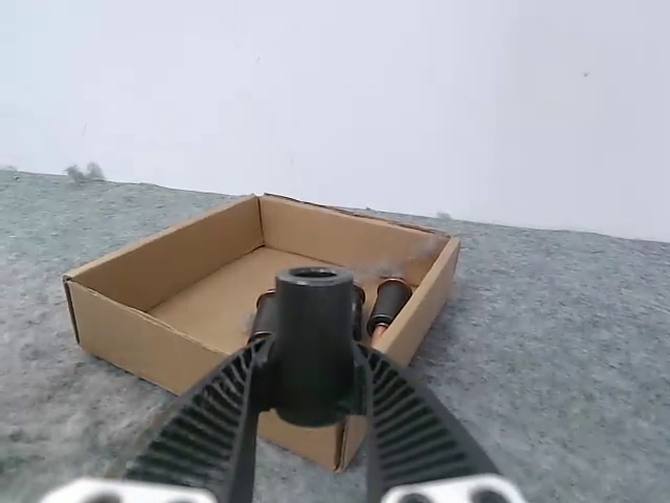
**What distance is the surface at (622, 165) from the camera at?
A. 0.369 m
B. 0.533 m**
A. 0.369 m

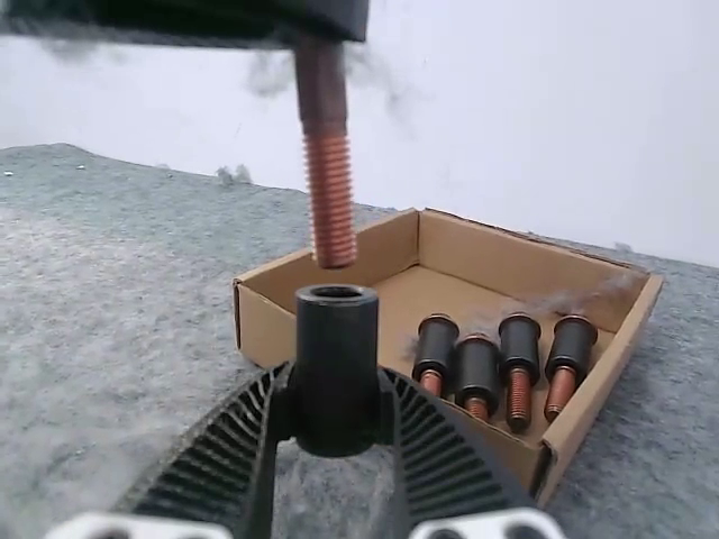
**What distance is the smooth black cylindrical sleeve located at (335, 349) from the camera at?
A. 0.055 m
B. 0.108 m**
B. 0.108 m

